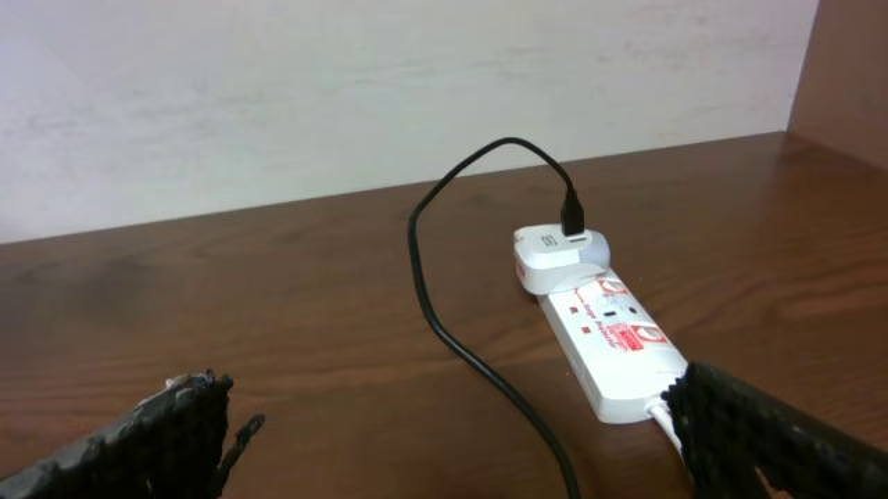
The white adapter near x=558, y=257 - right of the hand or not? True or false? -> True.
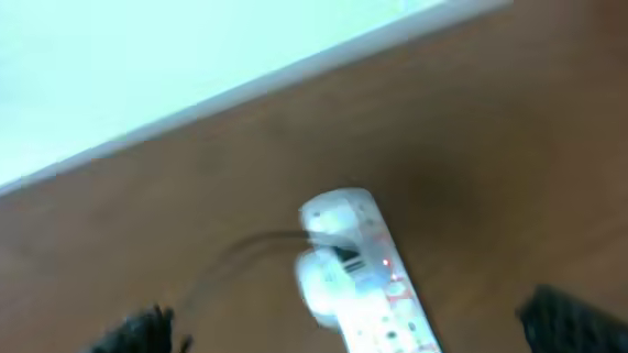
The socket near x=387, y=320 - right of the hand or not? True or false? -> True.
